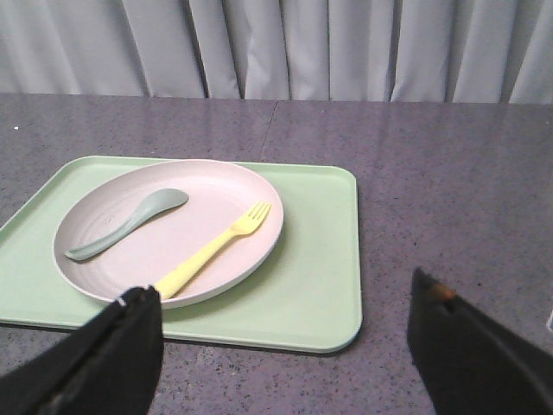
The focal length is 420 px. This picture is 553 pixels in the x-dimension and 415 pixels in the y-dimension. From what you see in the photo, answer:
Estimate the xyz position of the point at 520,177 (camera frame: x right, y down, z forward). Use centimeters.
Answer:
(29.9, -2.4, 51.9)

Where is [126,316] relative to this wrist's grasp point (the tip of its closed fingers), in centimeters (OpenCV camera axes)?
(-3.6, -0.5, -2.2)

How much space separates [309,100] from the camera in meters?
0.726

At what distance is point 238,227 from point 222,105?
33.2 centimetres

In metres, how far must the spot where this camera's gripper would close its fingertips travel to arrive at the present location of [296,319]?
0.249

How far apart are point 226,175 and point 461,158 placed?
0.308m

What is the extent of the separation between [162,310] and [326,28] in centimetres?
50.1

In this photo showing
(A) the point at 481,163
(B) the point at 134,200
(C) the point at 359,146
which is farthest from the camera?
(C) the point at 359,146

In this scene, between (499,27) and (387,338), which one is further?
(499,27)

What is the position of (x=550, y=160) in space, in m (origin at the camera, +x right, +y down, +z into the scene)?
(0.355, -0.048, 0.550)

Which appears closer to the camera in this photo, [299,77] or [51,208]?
[51,208]

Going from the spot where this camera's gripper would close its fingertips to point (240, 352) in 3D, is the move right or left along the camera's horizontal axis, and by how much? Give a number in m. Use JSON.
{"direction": "left", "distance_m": 0.029}

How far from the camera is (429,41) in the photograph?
2.125 feet

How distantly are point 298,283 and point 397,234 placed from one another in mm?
125

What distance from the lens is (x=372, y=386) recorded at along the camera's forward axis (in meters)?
0.310

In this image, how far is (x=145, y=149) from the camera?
1.977 feet

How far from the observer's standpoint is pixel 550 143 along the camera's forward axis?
586 mm

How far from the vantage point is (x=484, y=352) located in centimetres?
7.8

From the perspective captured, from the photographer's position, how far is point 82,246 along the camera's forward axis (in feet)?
1.372

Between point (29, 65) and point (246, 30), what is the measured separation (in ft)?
1.339

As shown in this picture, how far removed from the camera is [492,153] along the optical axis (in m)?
0.569

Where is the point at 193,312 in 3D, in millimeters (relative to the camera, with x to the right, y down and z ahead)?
(-69, 98, 363)

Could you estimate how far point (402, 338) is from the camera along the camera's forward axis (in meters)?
0.341

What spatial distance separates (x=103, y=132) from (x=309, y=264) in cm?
41.4

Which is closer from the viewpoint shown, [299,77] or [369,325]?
[369,325]

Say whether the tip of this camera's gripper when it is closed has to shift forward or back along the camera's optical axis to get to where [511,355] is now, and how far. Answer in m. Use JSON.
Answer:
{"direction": "back", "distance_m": 0.041}

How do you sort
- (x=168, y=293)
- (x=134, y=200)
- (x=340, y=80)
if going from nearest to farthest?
(x=168, y=293) < (x=134, y=200) < (x=340, y=80)
